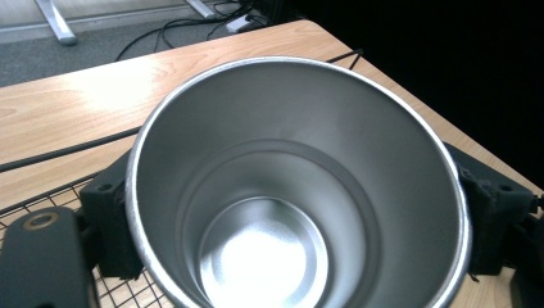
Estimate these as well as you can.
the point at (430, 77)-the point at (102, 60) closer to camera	The point at (430, 77)
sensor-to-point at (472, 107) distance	87.0 cm
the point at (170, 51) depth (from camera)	40.4 cm
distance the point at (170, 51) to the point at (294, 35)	22.9 cm
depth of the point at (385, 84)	48.2 cm
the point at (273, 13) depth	153.3 cm
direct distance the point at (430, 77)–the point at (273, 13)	94.4 cm
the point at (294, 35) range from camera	51.2 cm
